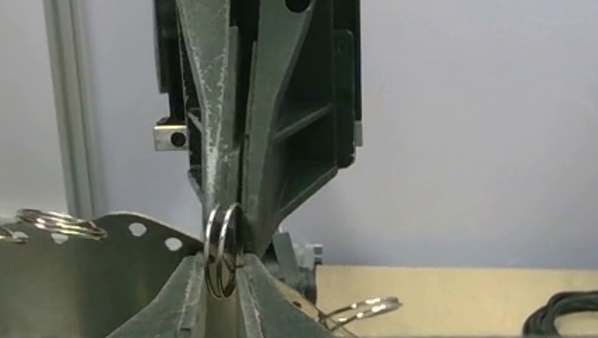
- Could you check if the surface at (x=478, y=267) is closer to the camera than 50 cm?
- No.
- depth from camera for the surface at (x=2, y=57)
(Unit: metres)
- Around 0.843 m.
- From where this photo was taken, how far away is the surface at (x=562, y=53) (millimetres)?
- Around 703 mm.
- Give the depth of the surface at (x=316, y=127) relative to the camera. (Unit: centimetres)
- Around 21.7 cm.
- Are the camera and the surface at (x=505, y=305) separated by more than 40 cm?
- Yes.
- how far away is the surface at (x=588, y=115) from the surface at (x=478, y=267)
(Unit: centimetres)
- Around 22.0 cm.
